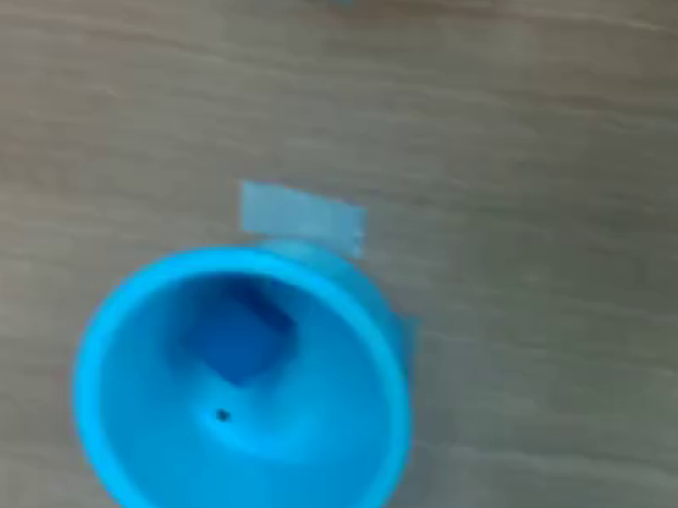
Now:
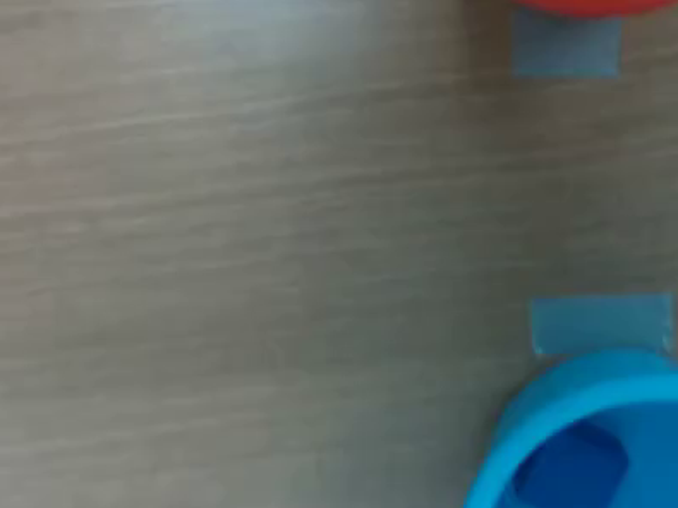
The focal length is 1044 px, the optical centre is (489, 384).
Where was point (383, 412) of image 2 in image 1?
[95, 244]
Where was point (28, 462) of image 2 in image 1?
out of view
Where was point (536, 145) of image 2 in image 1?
[273, 46]
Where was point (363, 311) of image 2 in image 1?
[93, 150]
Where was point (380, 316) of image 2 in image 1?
[108, 159]
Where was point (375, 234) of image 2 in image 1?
[117, 85]
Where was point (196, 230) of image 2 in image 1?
out of view
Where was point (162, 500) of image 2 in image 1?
out of view
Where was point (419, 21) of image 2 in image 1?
out of view
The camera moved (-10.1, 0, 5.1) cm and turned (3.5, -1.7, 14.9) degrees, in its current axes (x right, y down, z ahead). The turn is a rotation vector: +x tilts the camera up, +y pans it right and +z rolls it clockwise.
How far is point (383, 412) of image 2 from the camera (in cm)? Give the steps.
Match in image 1: (95, 244)
Lens distortion: small
Without the rotation = (95, 244) rotated by (-3.5, 1.7, -14.9) degrees = (117, 409)
Shift in x = 117 − 383 = -266 px
Pixels from centre = 117 − 489 = -372 px
Depth = (focal length × move right − pixels from centre × move ahead) ÷ shift = (1044 × (-10.1) − (-372) × 5.1) ÷ (-266) = (-10544.4 − (-1897.2)) ÷ (-266) = -8647.2 ÷ (-266) = 32.5 cm
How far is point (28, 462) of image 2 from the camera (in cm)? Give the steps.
Match in image 1: out of view, so can't triangulate
Estimated depth ≈ 33.1 cm
